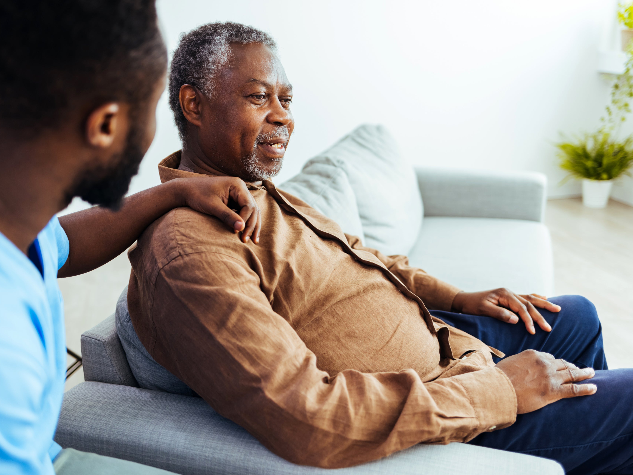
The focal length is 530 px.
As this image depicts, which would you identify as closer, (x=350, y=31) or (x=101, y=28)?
(x=101, y=28)

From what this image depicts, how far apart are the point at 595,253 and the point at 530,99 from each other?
56.5 inches

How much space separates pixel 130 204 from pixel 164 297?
0.25 m

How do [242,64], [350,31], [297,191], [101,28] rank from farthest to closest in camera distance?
[350,31] → [297,191] → [242,64] → [101,28]

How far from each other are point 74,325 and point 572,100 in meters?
3.88

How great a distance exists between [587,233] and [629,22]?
160 cm

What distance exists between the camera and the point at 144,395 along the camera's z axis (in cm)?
102

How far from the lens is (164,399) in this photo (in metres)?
1.01

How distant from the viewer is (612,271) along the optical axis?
2943 millimetres

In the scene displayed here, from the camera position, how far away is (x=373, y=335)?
1084mm

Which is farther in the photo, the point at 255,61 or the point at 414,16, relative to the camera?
the point at 414,16

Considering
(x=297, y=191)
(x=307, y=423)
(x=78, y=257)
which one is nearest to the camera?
(x=307, y=423)

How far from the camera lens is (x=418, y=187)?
8.58 ft

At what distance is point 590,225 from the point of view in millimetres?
3686

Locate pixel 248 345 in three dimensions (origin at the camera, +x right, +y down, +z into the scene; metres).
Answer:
(-0.11, 0.17, 0.81)

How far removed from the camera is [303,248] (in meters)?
1.13

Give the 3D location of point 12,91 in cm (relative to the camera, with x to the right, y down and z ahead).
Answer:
(-32, -15, 54)

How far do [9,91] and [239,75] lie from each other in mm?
713

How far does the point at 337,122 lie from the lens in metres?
3.64

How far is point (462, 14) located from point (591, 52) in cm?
117

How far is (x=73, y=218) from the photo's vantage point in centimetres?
101

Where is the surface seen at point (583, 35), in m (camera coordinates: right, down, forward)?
(2.02, -1.53, 4.03)
